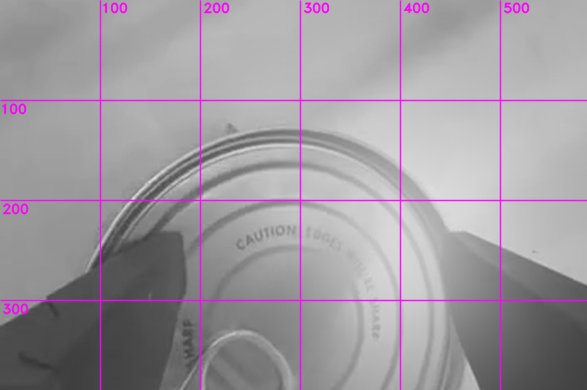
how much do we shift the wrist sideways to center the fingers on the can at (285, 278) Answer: 0.2 in left.
